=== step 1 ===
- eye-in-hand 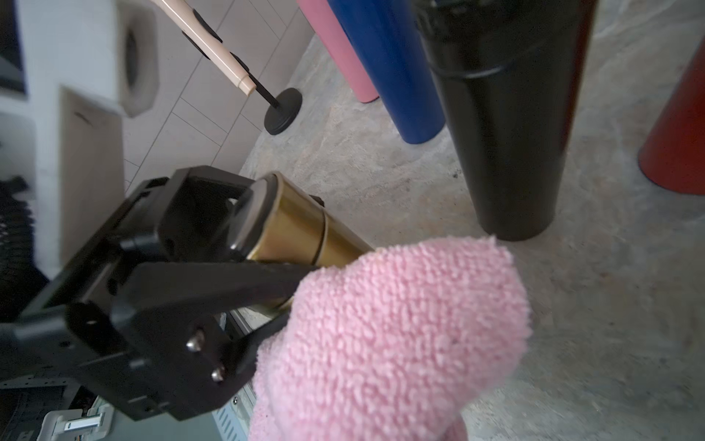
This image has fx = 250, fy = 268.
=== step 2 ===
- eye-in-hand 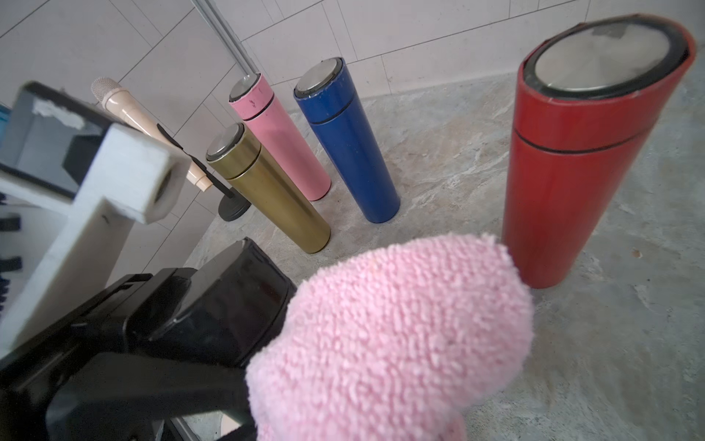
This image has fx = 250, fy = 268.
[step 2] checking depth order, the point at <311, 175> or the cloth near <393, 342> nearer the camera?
The cloth near <393, 342> is closer to the camera.
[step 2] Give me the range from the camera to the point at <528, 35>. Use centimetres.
40.7 centimetres from the camera.
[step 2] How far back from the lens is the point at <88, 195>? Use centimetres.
9.1 centimetres.
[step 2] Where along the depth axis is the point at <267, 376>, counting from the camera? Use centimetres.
Somewhere near 5.7 centimetres.
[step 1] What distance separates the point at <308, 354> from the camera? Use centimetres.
The depth is 5.5 centimetres.
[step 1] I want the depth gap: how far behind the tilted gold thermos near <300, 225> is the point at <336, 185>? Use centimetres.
The point at <336, 185> sits 30.8 centimetres further back.
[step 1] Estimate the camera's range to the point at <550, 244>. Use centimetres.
23.0 centimetres.
